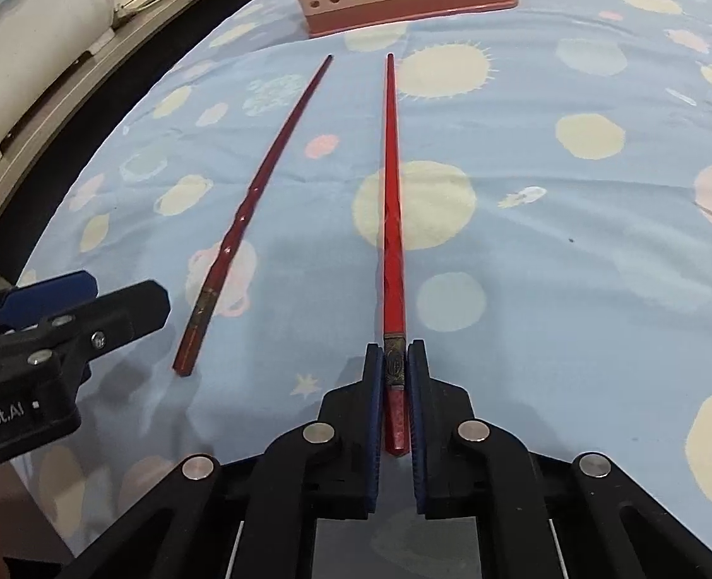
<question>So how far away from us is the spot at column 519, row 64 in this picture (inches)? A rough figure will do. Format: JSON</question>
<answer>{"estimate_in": 7}</answer>
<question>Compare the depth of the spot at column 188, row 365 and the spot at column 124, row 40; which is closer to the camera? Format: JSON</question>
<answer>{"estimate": "spot at column 188, row 365"}</answer>
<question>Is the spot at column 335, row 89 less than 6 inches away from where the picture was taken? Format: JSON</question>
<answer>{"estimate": false}</answer>
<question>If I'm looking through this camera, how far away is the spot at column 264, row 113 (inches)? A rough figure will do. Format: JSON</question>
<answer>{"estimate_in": 10}</answer>
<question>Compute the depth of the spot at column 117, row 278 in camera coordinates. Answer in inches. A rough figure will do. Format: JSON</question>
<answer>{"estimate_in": 8}</answer>
